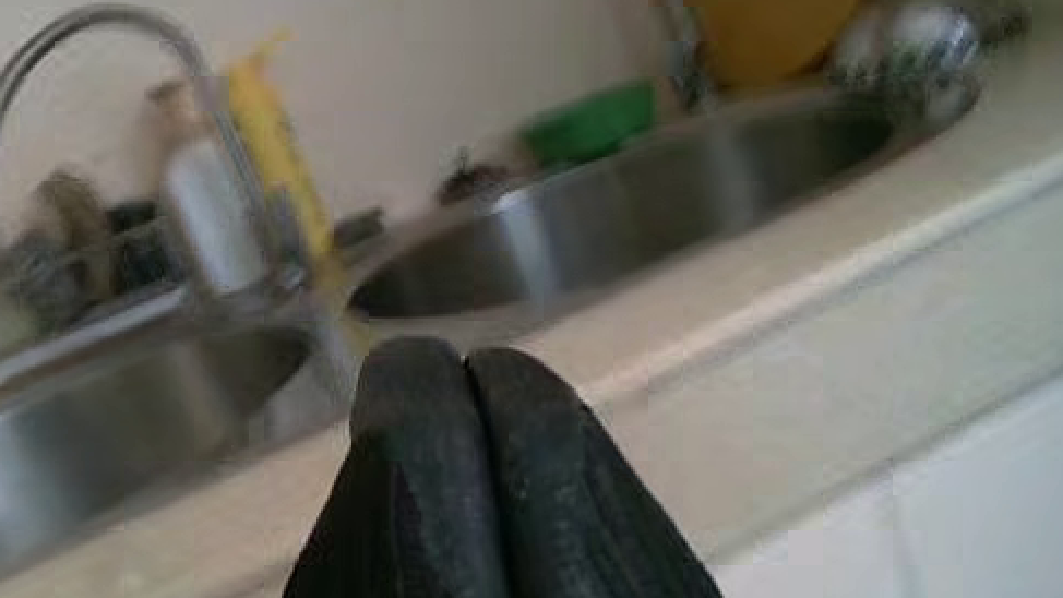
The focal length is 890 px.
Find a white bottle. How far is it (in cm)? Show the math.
Pixel: (201, 197)
Opposite edges: (161, 88), (237, 290)
Size in pixels = √((237 - 161)² + (290 - 88)²) = 216 px
Actual size ≈ 18.7 cm
Distance from the camera = focal length × actual size / size in pixels = 890 × 18.7 / 216 = 77.1 cm
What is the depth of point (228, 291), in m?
0.785
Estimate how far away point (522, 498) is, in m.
0.068
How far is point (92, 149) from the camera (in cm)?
79.6
